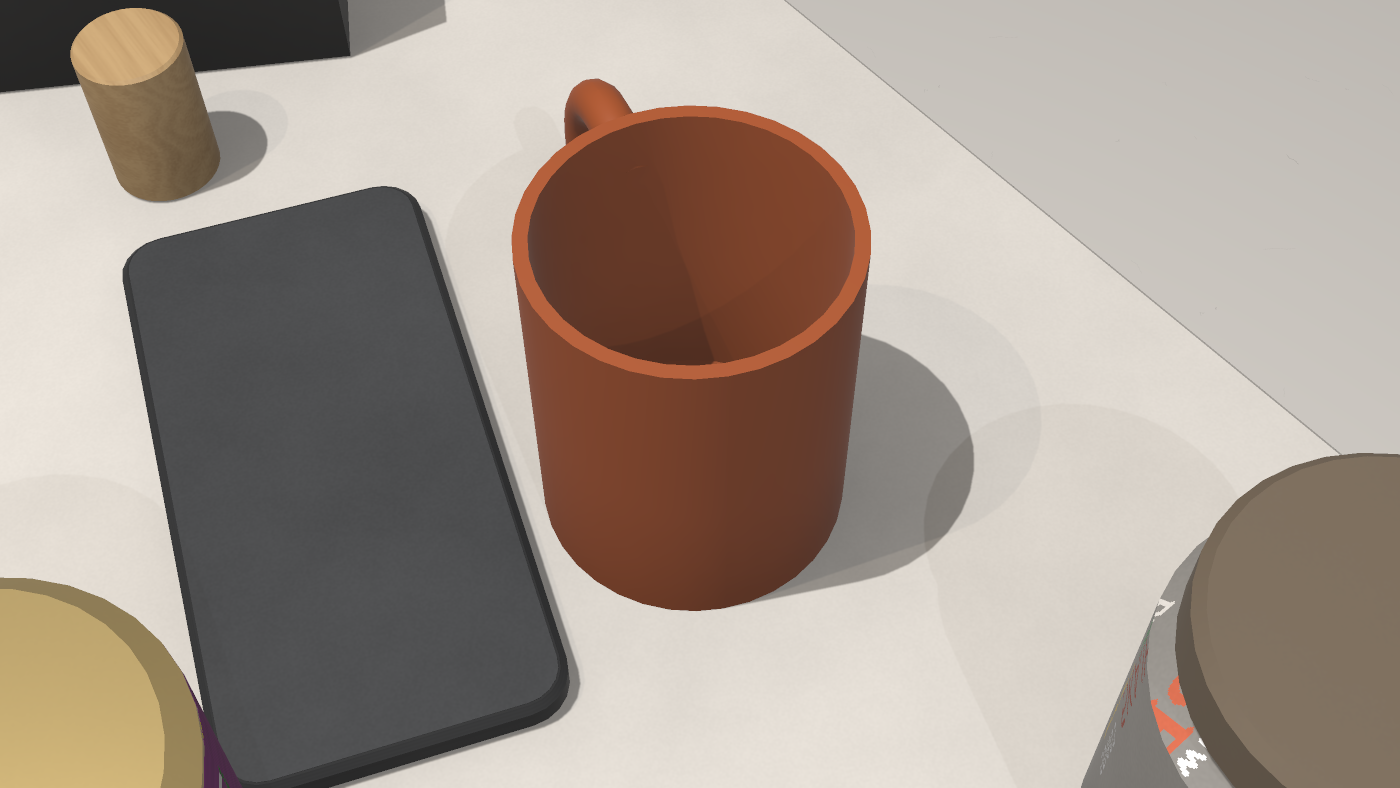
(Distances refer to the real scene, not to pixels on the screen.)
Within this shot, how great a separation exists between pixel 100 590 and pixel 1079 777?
0.210 m

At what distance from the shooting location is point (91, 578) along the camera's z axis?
1.270 ft

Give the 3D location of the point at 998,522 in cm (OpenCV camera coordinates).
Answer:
(6.6, 2.8, 39.5)

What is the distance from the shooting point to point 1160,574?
38.7 cm

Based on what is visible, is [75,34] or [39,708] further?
[75,34]

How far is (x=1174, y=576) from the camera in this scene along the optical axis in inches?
11.67

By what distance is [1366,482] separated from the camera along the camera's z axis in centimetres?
28.4

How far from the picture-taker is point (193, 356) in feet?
1.351

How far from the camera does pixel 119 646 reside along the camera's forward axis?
9.48 inches

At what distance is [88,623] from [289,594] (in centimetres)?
13.3

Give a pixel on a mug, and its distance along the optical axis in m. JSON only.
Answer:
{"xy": [691, 287], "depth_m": 0.395}

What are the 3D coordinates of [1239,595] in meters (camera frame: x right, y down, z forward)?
(0.082, 0.031, 0.272)

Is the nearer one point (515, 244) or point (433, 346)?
point (515, 244)

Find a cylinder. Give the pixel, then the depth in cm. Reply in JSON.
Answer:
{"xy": [146, 103], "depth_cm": 42.3}

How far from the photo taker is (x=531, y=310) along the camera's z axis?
1.067ft

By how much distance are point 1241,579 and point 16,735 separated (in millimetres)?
178

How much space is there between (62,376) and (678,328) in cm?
14.6

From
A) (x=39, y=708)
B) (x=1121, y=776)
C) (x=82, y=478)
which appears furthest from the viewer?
(x=82, y=478)

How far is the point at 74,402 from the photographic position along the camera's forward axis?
1.360 feet
